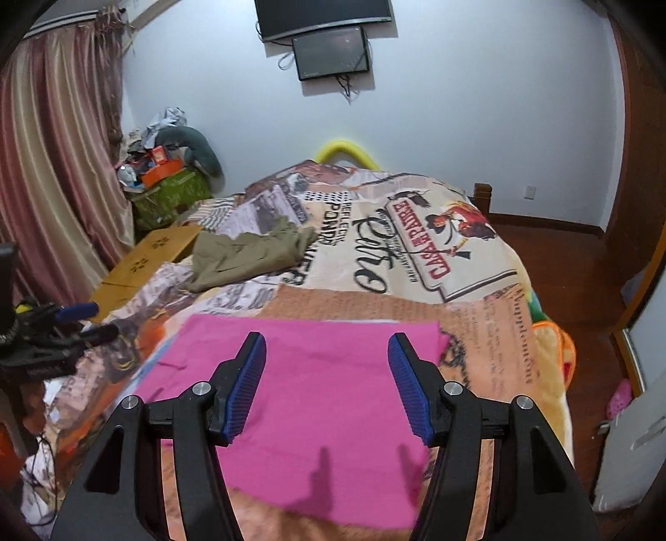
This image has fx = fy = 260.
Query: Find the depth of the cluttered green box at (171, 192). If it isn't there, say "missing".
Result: The cluttered green box at (171, 192) sits about 1358 mm away.
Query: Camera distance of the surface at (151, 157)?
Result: I'd say 1352 mm.
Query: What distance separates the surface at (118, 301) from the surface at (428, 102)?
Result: My estimate is 1687 mm.
